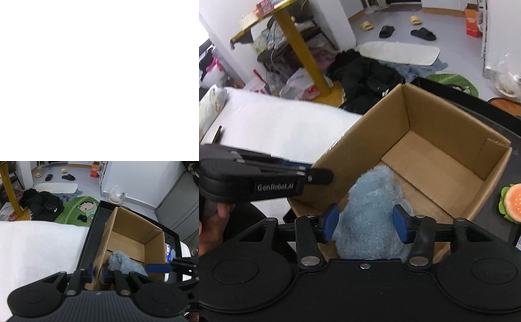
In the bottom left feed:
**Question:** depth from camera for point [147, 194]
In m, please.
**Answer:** 1.045

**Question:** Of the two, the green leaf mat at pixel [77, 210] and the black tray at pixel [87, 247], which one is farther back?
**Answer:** green leaf mat

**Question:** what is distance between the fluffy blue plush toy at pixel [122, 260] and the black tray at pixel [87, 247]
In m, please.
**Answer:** 0.108

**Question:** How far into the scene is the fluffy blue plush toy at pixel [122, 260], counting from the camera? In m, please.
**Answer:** 0.182

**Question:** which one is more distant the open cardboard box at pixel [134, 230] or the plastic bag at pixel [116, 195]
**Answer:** plastic bag

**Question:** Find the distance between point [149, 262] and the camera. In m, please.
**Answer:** 0.236

